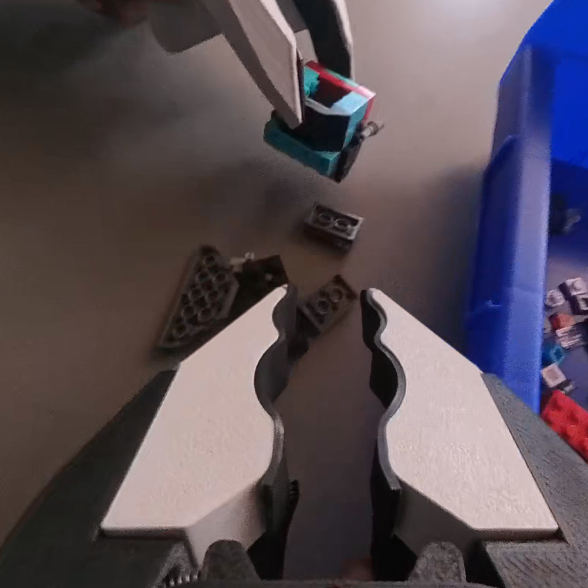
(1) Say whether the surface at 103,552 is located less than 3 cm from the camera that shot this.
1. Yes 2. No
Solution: 2.
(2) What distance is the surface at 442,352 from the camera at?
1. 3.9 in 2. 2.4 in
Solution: 1.
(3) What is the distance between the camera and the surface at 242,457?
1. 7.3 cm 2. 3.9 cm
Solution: 1.
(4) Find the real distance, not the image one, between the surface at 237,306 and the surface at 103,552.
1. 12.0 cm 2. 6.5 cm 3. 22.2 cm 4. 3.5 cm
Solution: 1.
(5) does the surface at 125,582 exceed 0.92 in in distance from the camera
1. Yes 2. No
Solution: 1.
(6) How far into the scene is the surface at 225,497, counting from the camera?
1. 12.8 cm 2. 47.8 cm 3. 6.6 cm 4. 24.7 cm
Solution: 3.
